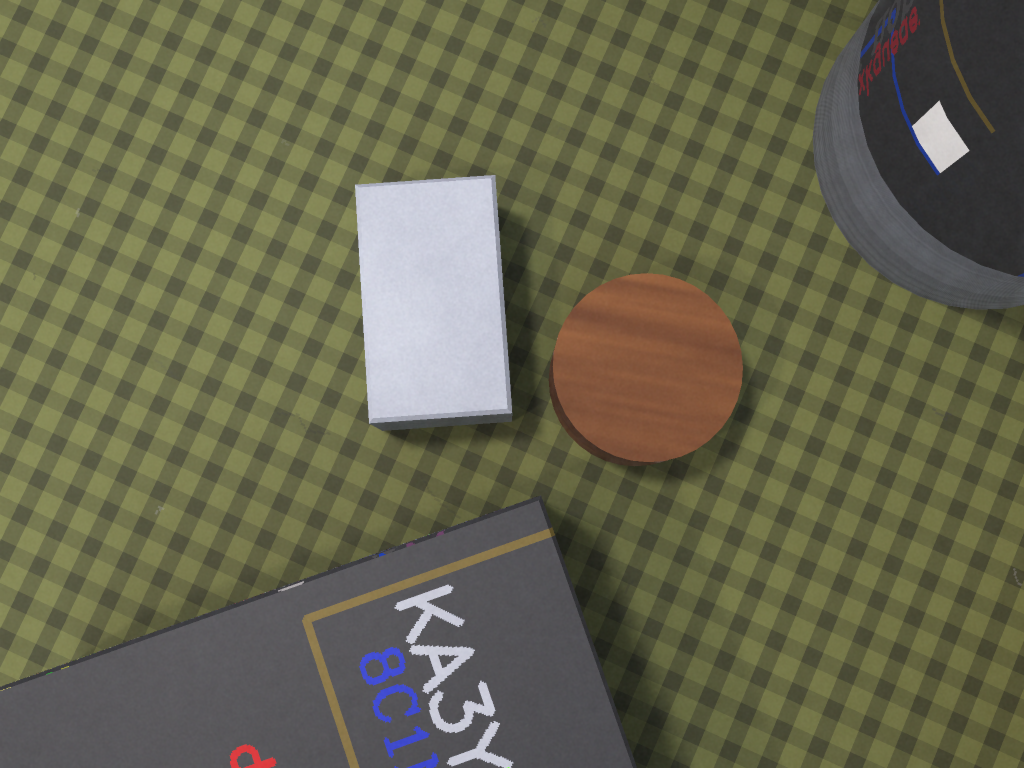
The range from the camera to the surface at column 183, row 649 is 0.23 metres.
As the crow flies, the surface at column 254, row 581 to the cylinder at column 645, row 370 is 0.11 metres.
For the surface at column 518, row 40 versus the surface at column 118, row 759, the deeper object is the surface at column 518, row 40.
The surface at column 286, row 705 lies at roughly 0.23 metres from the camera.
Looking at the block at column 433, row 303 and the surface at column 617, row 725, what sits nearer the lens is the surface at column 617, row 725.
